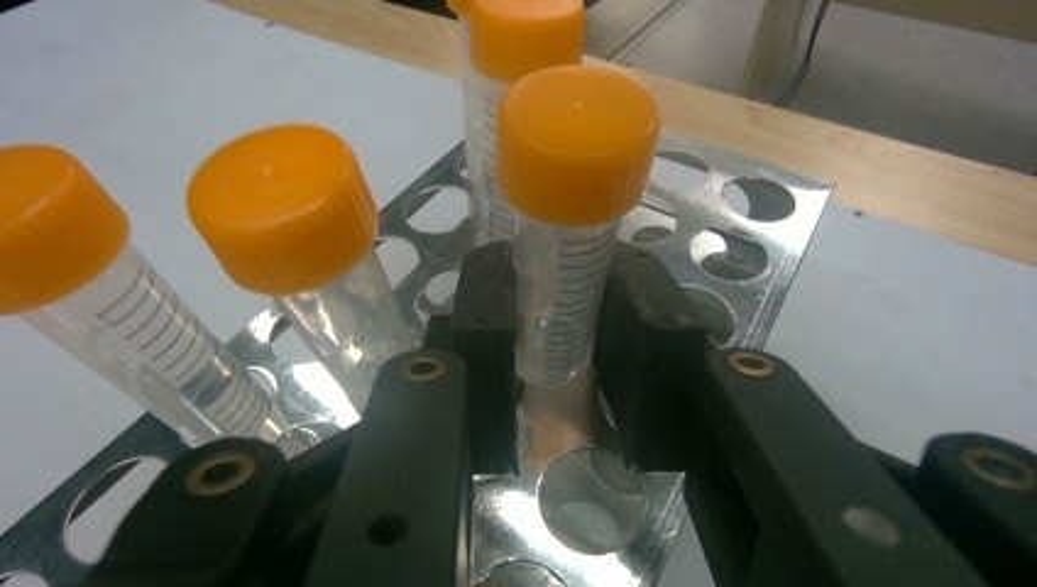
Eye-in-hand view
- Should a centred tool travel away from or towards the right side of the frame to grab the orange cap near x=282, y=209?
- away from
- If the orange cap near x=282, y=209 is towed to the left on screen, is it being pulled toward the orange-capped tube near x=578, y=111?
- no
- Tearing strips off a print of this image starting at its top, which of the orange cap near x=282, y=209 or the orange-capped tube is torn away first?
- the orange-capped tube
